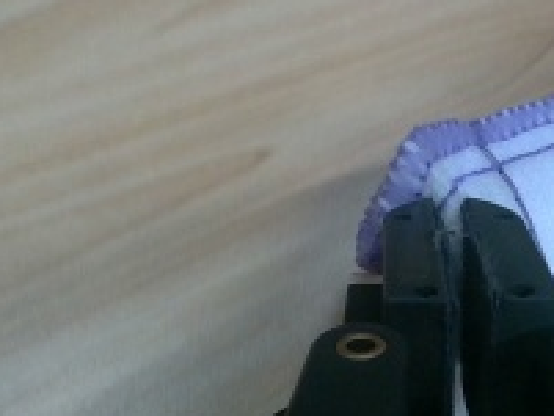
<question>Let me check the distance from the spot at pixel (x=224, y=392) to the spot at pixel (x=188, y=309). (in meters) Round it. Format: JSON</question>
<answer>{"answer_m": 0.02}</answer>
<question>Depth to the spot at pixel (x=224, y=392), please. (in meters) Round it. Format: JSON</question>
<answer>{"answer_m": 0.12}</answer>
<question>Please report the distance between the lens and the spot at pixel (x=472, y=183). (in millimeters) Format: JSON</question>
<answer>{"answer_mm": 111}</answer>
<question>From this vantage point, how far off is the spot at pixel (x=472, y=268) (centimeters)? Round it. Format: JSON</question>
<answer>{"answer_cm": 8}</answer>
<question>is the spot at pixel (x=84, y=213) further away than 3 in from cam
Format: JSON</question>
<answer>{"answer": true}</answer>
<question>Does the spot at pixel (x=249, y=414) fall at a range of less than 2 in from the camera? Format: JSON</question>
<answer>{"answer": false}</answer>
